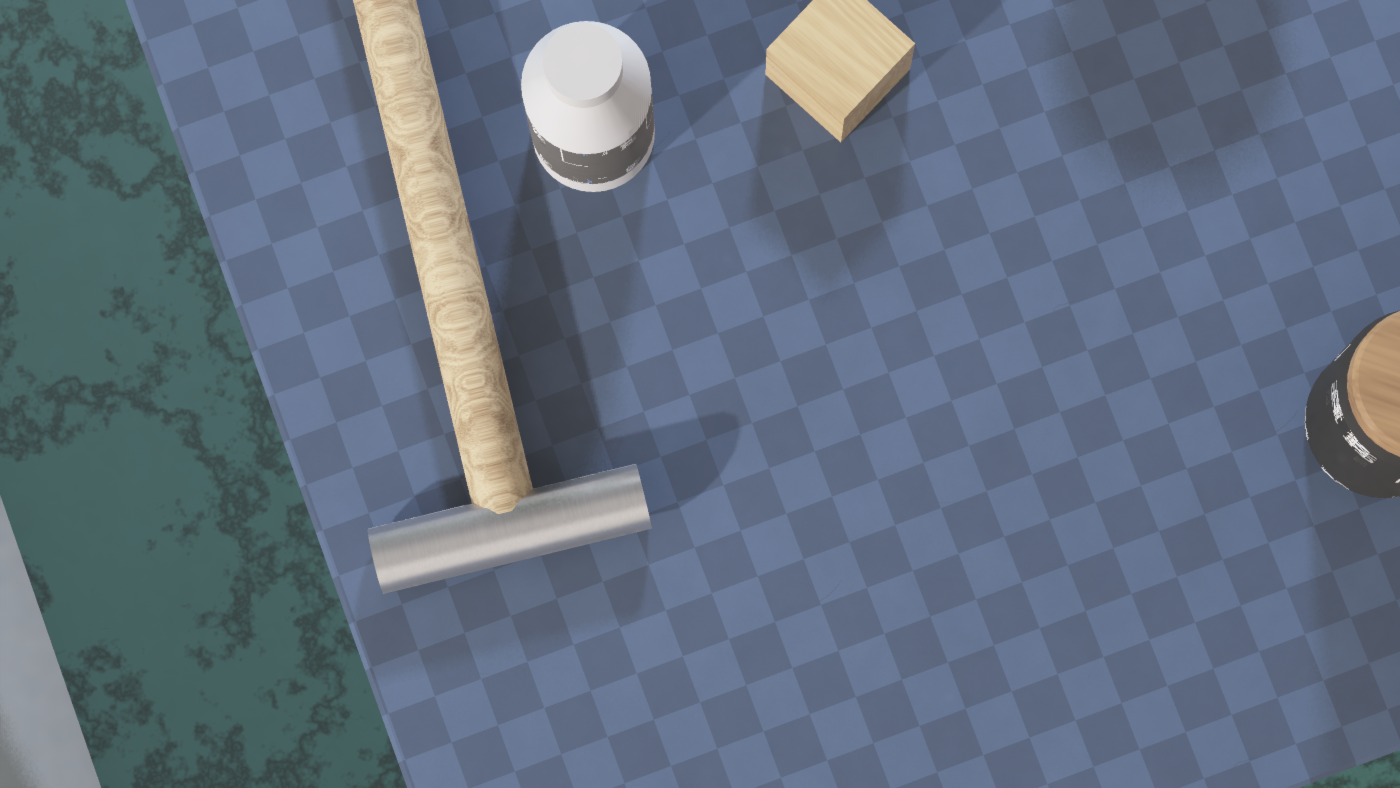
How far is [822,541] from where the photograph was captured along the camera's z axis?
1494 millimetres

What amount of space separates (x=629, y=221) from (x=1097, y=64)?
20.3cm

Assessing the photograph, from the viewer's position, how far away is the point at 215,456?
7.310 feet

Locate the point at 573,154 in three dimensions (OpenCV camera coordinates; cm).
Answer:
(-4.9, -9.4, 145.2)

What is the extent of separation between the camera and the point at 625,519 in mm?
1473

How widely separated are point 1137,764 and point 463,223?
1.134ft

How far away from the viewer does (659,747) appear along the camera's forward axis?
58.33 inches

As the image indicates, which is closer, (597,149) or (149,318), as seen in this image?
(597,149)

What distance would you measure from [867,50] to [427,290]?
20.0 centimetres

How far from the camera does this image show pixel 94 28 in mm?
2270

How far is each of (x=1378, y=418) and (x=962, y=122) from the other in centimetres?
23.0

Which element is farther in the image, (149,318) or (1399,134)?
(149,318)

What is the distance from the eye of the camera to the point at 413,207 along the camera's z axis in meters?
1.494

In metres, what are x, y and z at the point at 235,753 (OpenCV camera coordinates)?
(-0.275, 0.213, 2.200)

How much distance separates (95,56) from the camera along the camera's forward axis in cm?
226.8

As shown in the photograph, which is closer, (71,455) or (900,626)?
(900,626)

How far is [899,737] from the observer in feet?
4.861
